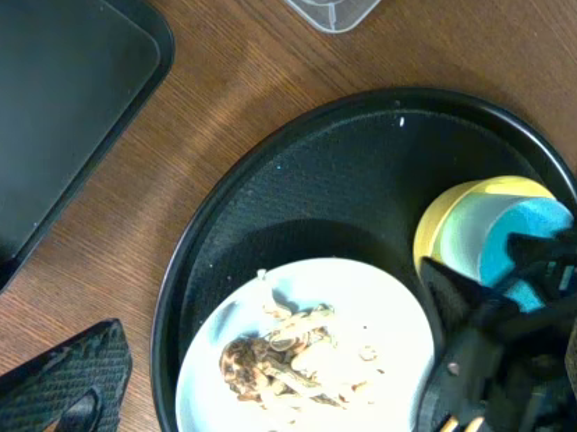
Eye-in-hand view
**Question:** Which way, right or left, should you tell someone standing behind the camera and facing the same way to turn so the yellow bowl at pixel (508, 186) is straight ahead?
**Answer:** right

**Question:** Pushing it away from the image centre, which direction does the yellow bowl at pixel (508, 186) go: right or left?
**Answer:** right

